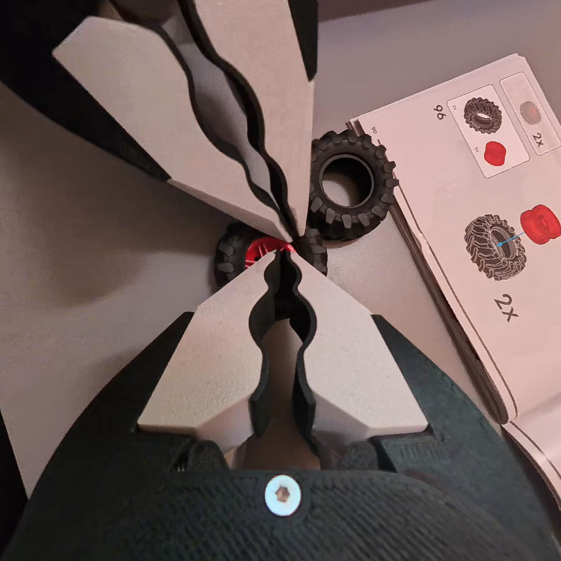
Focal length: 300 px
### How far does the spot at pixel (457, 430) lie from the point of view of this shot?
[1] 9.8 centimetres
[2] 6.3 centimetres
[2]

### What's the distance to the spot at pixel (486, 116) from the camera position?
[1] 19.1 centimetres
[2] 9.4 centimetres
[1]

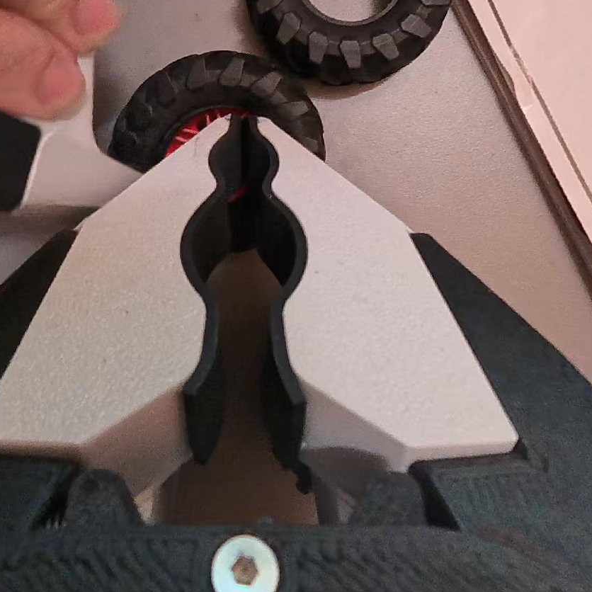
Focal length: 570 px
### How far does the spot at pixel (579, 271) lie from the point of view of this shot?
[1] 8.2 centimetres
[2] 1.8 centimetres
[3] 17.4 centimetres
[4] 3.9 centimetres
[3]

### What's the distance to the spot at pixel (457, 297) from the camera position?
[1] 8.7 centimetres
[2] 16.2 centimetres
[1]

